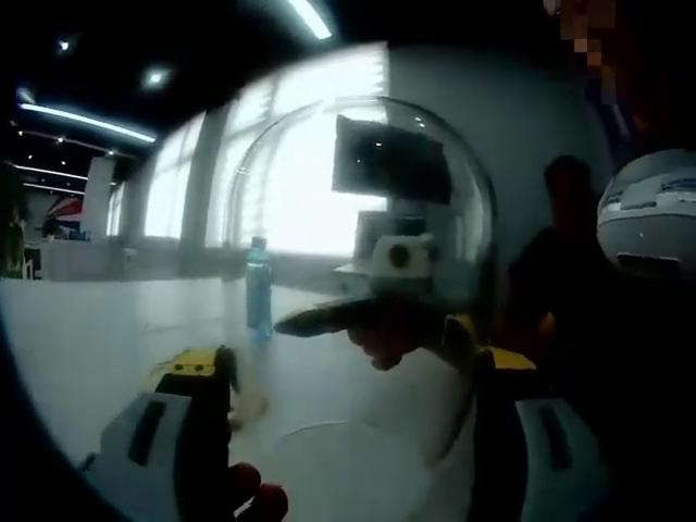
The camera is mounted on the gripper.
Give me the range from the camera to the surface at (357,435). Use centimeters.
19.1
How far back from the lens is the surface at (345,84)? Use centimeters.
147.9
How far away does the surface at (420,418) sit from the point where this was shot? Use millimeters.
219
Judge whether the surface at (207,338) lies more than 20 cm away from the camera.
Yep
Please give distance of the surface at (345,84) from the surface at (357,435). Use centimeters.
202.5
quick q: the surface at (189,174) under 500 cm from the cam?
Yep
